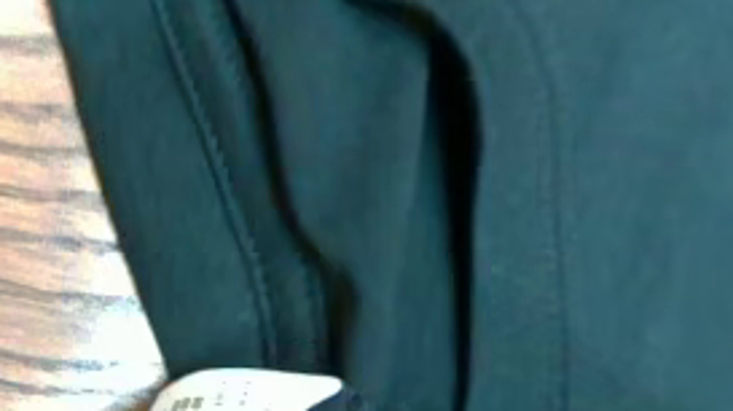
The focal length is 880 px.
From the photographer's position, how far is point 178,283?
147 mm

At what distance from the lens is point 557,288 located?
0.162 metres

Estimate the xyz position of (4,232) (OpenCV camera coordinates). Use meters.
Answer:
(-0.055, 0.004, 0.143)

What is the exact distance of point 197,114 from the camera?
0.489 ft

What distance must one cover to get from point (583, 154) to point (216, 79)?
0.237 feet

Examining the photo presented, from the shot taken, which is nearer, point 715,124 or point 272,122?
point 272,122

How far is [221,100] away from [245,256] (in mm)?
26

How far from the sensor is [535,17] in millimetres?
171

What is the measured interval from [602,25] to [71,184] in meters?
0.105

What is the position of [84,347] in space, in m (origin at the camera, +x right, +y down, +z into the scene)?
(-0.044, 0.022, 0.144)

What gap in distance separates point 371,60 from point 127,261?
0.053 m

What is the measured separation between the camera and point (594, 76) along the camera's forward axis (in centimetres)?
17.4

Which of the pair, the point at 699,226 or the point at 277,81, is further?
the point at 699,226

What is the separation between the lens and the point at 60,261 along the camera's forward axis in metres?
0.145

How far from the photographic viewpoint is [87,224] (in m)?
0.147

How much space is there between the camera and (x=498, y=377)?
0.157 m

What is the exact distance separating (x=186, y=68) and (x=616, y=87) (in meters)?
0.084

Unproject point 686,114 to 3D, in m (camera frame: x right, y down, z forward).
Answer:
(0.068, -0.020, 0.179)

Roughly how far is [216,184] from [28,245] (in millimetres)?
30

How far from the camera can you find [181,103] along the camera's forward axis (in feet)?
0.491
